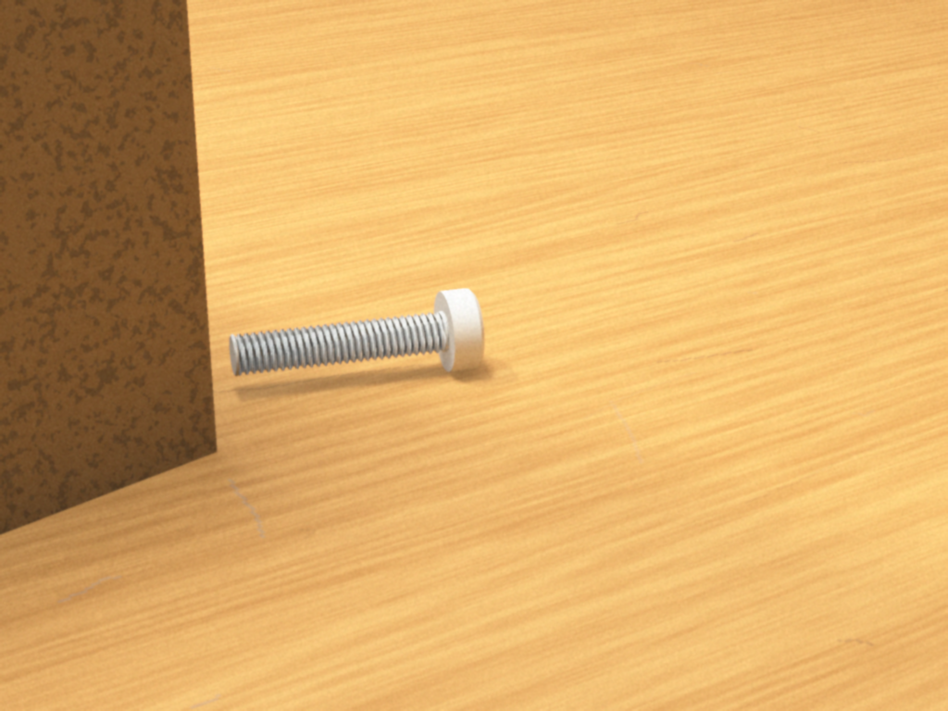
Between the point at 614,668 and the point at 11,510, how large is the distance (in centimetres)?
10.2

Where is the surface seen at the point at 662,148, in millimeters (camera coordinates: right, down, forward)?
(50, -55, 514)

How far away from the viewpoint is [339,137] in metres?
0.53

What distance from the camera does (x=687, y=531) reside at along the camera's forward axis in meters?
0.30

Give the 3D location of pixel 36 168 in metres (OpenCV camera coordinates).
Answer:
(-0.066, -0.028, 0.293)

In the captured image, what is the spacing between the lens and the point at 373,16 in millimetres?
685

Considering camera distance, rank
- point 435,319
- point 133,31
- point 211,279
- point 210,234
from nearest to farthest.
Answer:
1. point 133,31
2. point 435,319
3. point 211,279
4. point 210,234

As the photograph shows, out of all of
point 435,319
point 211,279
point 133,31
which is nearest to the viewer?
point 133,31

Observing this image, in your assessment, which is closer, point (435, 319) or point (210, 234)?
point (435, 319)

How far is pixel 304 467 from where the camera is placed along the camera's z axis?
0.33 metres

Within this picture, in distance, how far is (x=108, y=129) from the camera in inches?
11.85

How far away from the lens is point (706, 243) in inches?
17.24

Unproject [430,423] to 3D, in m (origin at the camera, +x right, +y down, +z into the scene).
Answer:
(-0.008, 0.012, 0.344)

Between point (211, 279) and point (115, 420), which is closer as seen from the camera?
point (115, 420)

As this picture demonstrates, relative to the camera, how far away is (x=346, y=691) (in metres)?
0.26

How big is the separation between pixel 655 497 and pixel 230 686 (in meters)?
0.09

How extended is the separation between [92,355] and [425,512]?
5.9cm

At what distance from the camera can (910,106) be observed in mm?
553

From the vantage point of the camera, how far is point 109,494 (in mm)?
318

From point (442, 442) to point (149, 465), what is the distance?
0.05 meters

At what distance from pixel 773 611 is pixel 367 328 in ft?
0.36

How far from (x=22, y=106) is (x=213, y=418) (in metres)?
0.07
